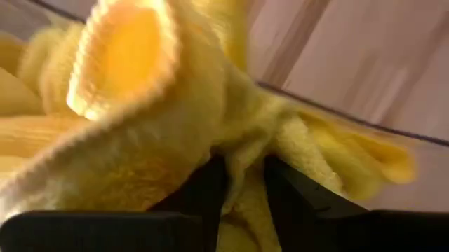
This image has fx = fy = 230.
- Say the move that gets the fingers lined up with the yellow towel near (164, 100).
- 3.1 cm to the left, 3.8 cm up
- Let me know the depth of the yellow towel near (164, 100).
- 7.7 cm
